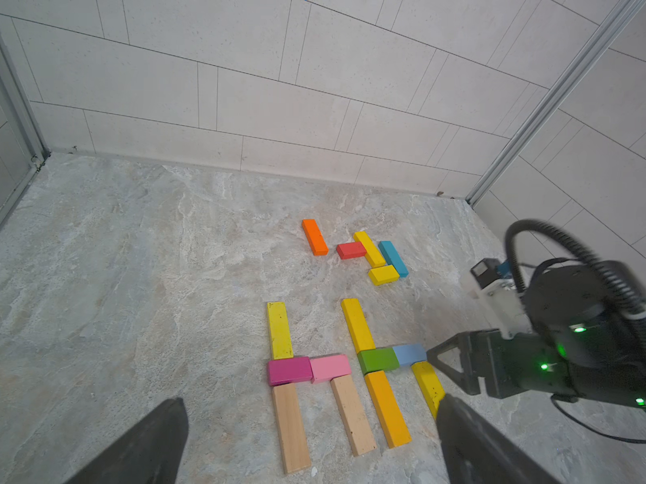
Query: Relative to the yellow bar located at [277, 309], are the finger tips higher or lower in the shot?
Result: In the shot, the finger tips appear lower than the yellow bar located at [277, 309].
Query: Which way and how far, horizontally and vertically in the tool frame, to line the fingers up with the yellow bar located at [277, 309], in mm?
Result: The alignment correction needed for the yellow bar located at [277, 309] in gripper coordinates is 56 mm to the left and 177 mm down.
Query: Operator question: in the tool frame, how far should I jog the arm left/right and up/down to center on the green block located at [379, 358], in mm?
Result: The gripper should go 102 mm to the right and 237 mm down.
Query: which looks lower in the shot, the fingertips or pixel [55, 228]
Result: The fingertips are lower in the shot.
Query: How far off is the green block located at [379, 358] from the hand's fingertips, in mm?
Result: I'd put it at 353 mm.
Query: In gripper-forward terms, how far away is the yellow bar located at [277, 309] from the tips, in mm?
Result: 278 mm from the fingertips.
